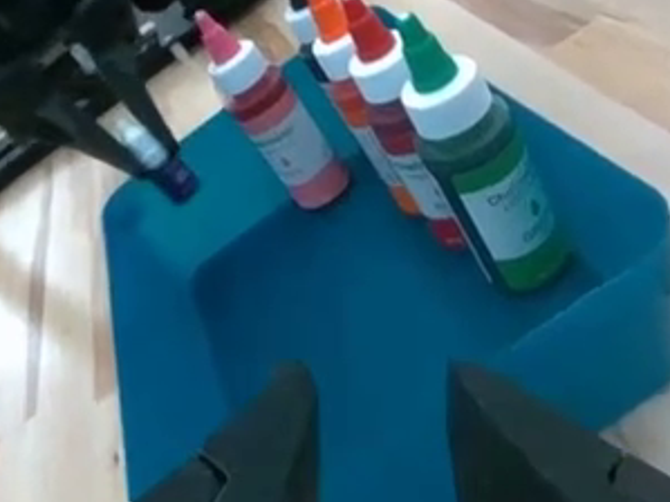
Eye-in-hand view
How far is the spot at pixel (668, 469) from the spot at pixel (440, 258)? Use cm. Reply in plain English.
As the crow flies, the spot at pixel (668, 469) to the spot at pixel (440, 258) is 14.0 cm.
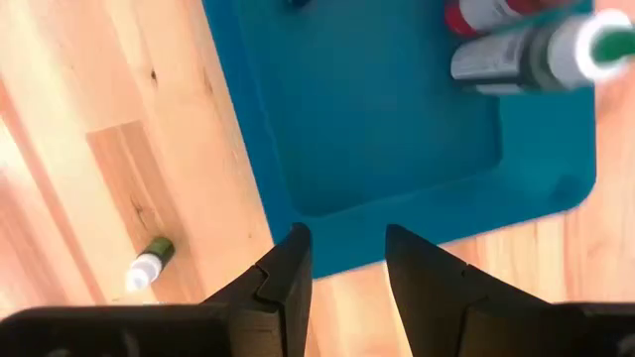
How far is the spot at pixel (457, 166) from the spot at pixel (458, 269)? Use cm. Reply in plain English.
As the crow flies, the spot at pixel (457, 166) to the spot at pixel (458, 269) is 19.1 cm.
